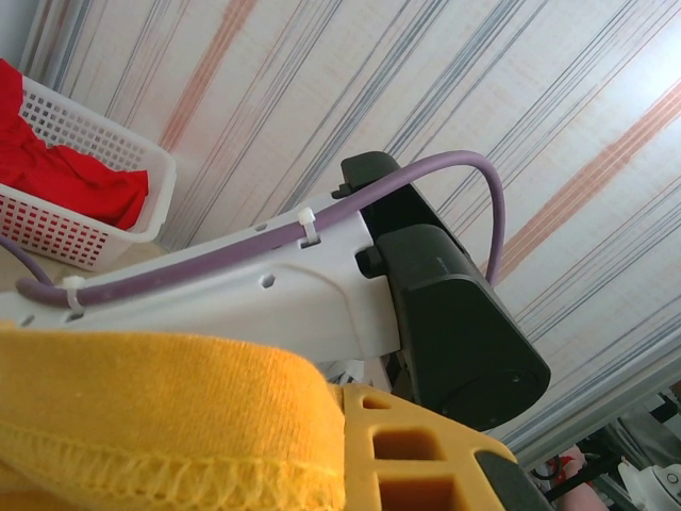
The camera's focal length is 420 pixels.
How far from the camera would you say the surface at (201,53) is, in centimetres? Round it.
Approximately 62 centimetres.
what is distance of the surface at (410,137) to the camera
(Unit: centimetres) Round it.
58 centimetres or so.
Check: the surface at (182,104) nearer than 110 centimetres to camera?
Yes.
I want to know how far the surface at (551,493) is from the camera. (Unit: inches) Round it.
It's roughly 30 inches from the lens.
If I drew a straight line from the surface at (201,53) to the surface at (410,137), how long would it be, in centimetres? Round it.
It's about 34 centimetres.
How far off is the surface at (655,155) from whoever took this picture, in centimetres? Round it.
The surface at (655,155) sits about 51 centimetres away.
